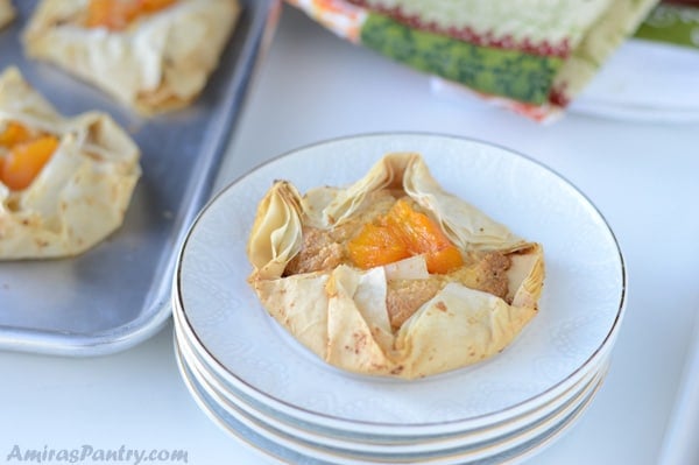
depth to the white plate at x=439, y=396: 50 cm
the surface at x=453, y=304 depth (from camera): 51 cm
nearer to lens (the surface at x=623, y=210 / the surface at x=571, y=276): the surface at x=571, y=276
the surface at x=651, y=69 depth value: 73 cm
the surface at x=571, y=276 ↔ the white plate at x=439, y=396 distance: 8 cm
the surface at x=453, y=304 ↔ the surface at x=651, y=69 distance: 26 cm
